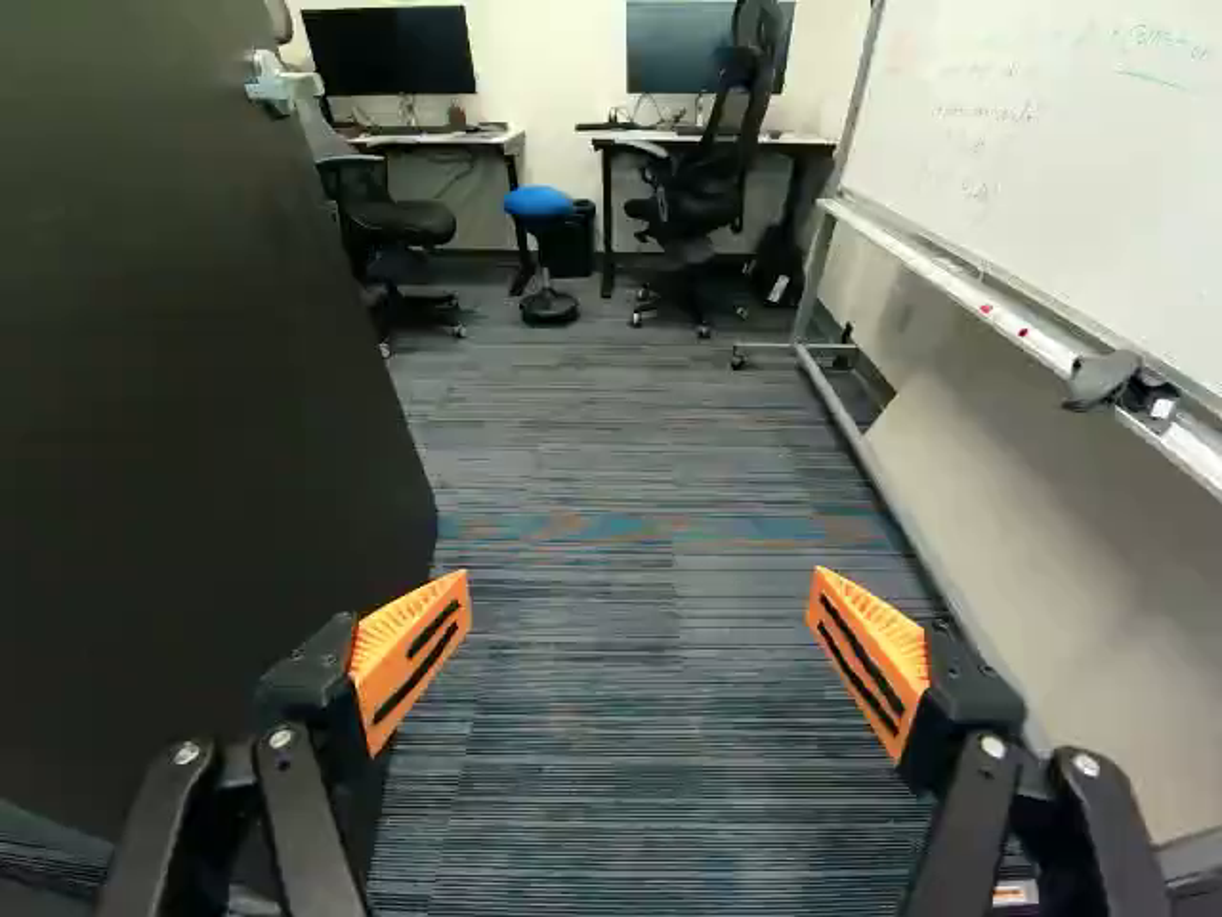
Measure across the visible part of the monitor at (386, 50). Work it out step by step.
True size ≈ 80.0 cm
Endpoints: (312, 50), (470, 50)
Size in the image = 470 − 312 = 158 px
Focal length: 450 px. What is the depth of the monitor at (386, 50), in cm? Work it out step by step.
Depth = focal length × true size / size in the image = 450 × 80.0 / 158 = 227.8 cm
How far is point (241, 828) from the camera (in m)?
0.11
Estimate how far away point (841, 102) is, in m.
2.25
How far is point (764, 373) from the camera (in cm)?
202.1
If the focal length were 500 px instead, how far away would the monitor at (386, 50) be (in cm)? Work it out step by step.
Depth = focal length × true size / size in the image = 500 × 80.0 / 158 = 253.2 cm
